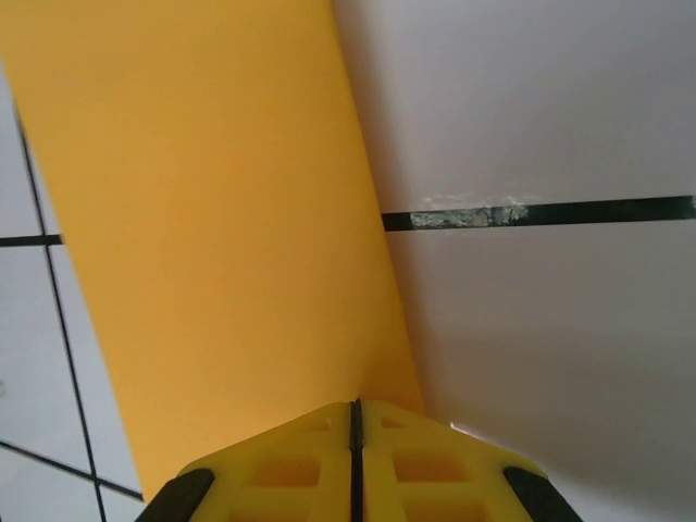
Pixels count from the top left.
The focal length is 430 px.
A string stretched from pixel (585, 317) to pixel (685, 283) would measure 16mm.
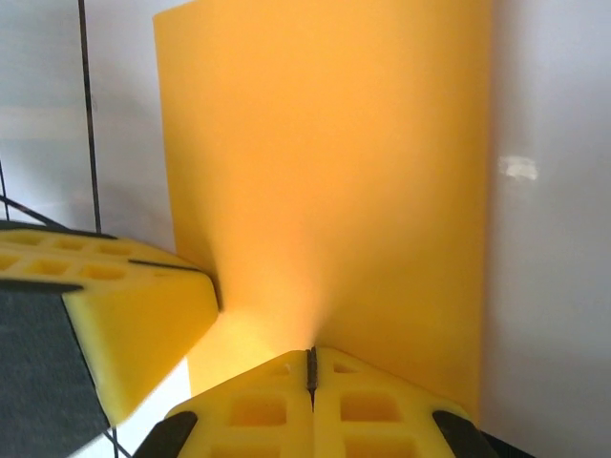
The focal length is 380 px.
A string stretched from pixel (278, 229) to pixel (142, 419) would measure 120mm.
